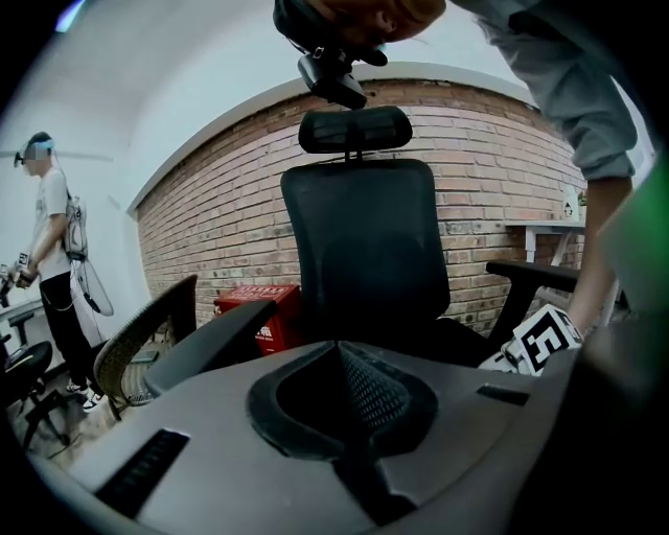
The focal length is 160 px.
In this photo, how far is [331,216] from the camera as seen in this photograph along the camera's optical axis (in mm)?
446

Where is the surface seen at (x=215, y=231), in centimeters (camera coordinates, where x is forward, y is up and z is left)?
(76.1, 18.4, 64.8)

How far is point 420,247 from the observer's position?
16.49 inches

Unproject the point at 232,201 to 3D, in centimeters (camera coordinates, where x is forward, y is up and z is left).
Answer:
(70.6, 32.7, 51.0)

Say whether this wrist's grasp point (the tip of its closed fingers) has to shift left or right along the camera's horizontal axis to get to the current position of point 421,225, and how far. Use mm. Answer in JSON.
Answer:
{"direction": "right", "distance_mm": 264}

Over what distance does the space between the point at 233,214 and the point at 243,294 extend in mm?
413

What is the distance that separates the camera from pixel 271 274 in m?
0.718

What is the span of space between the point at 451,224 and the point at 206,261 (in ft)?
4.173

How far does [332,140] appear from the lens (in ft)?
1.360

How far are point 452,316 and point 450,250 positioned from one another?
0.953ft

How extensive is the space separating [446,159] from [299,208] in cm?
61.0

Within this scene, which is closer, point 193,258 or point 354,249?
point 354,249

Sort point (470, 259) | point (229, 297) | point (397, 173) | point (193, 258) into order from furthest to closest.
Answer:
point (193, 258) > point (229, 297) > point (470, 259) > point (397, 173)

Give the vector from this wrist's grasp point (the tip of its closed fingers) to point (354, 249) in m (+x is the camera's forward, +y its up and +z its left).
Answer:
(0.322, 0.095, -0.058)

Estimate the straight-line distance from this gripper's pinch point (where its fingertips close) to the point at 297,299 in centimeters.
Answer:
57.0

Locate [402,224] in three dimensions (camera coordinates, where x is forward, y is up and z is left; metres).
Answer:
(0.432, 0.118, -0.211)

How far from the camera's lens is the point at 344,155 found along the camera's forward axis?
564 millimetres

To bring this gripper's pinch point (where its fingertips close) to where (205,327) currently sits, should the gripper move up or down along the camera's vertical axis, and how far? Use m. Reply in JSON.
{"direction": "down", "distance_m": 0.028}

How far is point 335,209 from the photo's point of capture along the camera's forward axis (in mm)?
449

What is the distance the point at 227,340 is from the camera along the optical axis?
15.0cm

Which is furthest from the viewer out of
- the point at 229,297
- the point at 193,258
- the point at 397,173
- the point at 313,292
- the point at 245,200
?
the point at 193,258

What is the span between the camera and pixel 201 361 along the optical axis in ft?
0.358

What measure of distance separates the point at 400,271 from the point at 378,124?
456mm

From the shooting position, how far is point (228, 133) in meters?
0.646

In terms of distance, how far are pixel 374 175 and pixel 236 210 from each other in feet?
2.193

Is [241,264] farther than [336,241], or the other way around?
[241,264]
